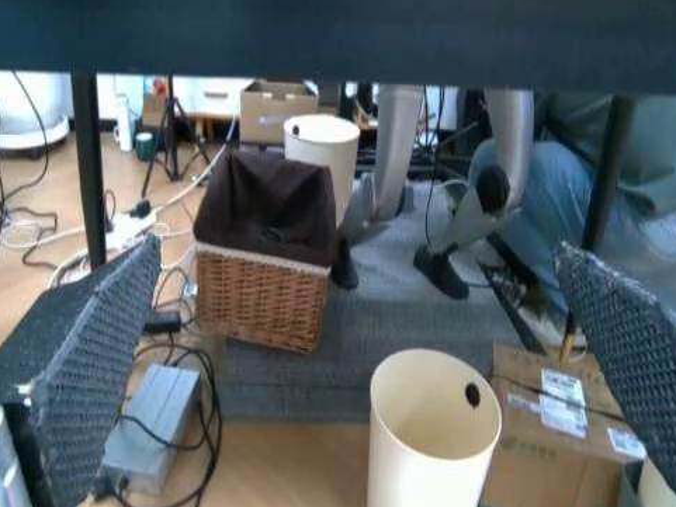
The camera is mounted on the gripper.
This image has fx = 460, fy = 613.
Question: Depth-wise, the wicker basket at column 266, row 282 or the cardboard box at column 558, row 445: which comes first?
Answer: The cardboard box is in front.

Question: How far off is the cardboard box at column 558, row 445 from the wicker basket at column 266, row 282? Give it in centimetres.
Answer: Estimated: 63.2 cm.

